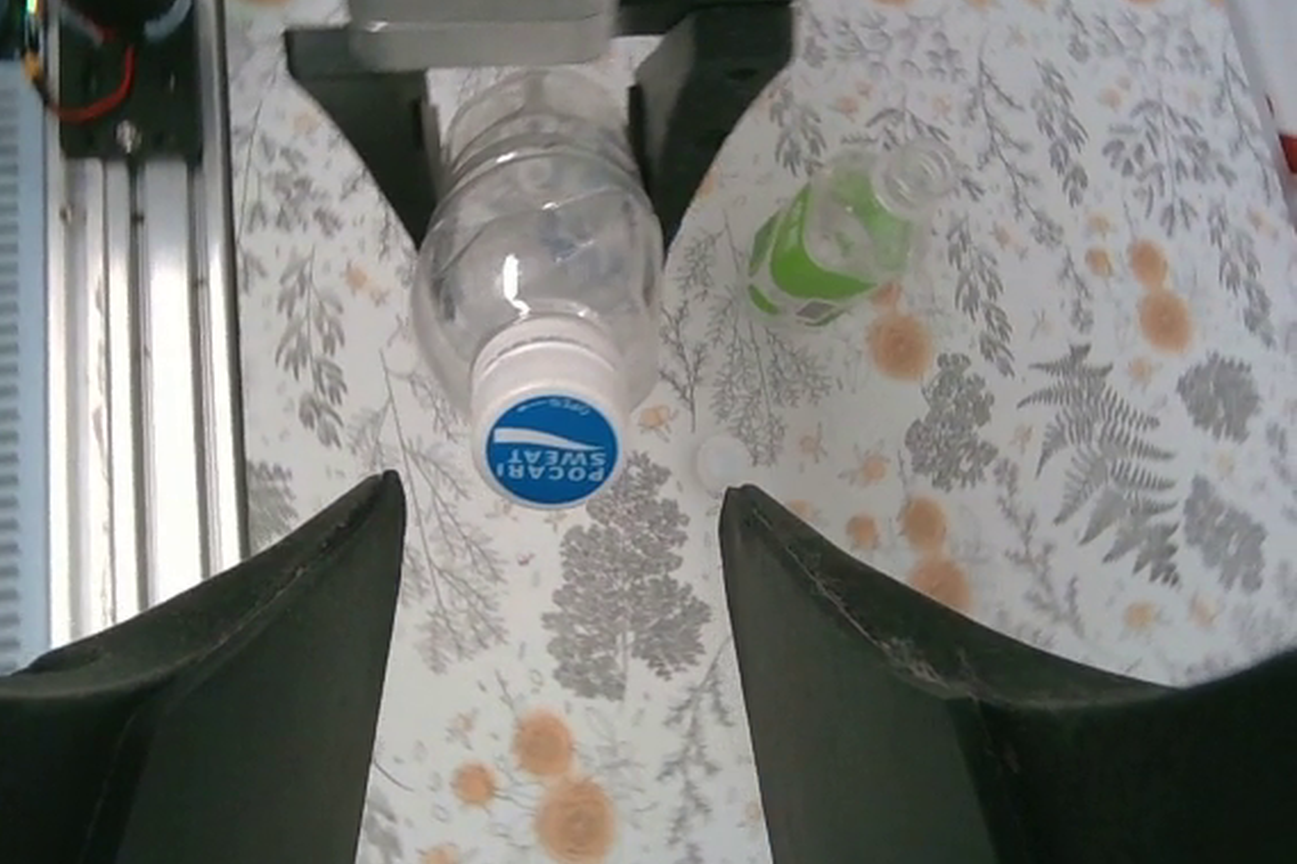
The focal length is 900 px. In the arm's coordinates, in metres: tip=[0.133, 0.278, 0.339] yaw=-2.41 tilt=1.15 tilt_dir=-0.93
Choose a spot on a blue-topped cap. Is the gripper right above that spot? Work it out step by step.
Blue-topped cap: pixel (550, 445)
Going straight down, the gripper lands at: (541, 517)
Error right in the picture ≈ 0.000 m
Error up in the picture ≈ 0.012 m
Picture right, in the arm's axes = (cos(yaw), sin(yaw)) = (cos(-2.41), sin(-2.41)) = (-0.744, -0.668)
Picture up, in the arm's axes = (-sin(yaw), cos(yaw)) = (0.668, -0.744)
Move = error right × picture right + error up × picture up = 0.000 × (-0.744, -0.668) + 0.012 × (0.668, -0.744) = (0.008, -0.009) m
Goal = tip + move = (0.133, 0.278) + (0.008, -0.009) = (0.141, 0.269) m
Length of the move = √(0.008² + (-0.009)²) = 0.012 m
Lined up (within 0.02 m)? 0.012 < 0.02, so yes
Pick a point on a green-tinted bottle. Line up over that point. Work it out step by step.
Green-tinted bottle: pixel (835, 249)
Going straight down, the gripper lands at: (541, 517)
Error right in the picture ≈ 0.171 m
Error up in the picture ≈ 0.156 m
Picture right, in the arm's axes = (cos(yaw), sin(yaw)) = (cos(-2.41), sin(-2.41)) = (-0.744, -0.668)
Picture up, in the arm's axes = (-sin(yaw), cos(yaw)) = (0.668, -0.744)
Move = error right × picture right + error up × picture up = 0.171 × (-0.744, -0.668) + 0.156 × (0.668, -0.744) = (-0.023, -0.230) m
Goal = tip + move = (0.133, 0.278) + (-0.023, -0.230) = (0.110, 0.048) m
Length of the move = √((-0.023)² + (-0.230)²) = 0.231 m
Already lined up (within 0.02 m)? 0.231 ≥ 0.02, so no
